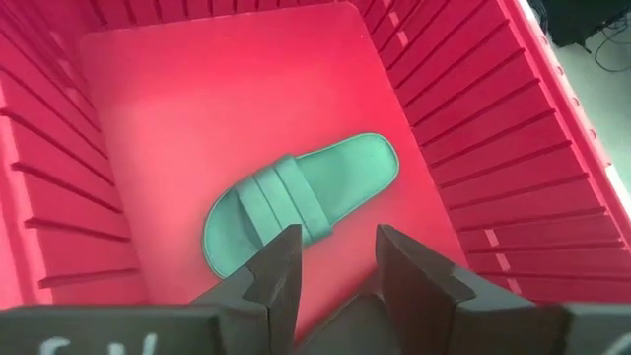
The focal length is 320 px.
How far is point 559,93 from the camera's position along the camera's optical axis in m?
0.283

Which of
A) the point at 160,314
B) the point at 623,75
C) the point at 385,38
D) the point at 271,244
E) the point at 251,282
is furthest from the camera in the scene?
the point at 623,75

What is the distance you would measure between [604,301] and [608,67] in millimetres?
2486

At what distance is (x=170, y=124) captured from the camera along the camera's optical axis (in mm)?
380

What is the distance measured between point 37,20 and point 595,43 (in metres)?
2.801

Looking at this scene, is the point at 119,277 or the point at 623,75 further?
the point at 623,75

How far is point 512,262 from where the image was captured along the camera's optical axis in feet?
1.251

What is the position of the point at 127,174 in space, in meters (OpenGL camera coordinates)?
(-0.208, 0.006, -0.355)

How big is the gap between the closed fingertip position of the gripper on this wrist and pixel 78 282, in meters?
0.182

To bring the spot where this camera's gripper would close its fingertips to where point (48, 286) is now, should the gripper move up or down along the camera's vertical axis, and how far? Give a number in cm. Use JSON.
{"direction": "down", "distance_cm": 3.7}

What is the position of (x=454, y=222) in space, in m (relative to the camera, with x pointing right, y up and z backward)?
(0.197, -0.060, -0.445)

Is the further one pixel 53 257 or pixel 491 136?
pixel 491 136

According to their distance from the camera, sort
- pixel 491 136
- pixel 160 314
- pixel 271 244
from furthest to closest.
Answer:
pixel 491 136
pixel 271 244
pixel 160 314

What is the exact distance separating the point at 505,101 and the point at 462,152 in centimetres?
8.6

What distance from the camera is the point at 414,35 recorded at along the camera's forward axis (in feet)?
1.344

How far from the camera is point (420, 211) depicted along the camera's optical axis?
1.446 feet

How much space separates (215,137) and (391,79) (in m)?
0.269

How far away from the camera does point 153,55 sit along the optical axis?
0.393 m

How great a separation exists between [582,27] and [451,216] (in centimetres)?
217.6

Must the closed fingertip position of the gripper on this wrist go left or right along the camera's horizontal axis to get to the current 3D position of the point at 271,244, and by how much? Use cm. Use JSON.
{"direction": "left", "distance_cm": 2.2}

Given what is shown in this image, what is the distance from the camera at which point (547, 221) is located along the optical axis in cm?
32.3

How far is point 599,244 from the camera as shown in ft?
0.937

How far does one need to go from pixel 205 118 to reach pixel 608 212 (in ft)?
1.376

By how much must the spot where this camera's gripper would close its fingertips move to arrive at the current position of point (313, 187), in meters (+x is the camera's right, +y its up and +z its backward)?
(-0.011, 0.009, -0.270)

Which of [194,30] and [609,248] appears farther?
[194,30]

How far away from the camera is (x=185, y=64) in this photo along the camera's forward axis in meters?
0.401

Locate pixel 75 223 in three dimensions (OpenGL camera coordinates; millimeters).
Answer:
(-163, -30, -217)
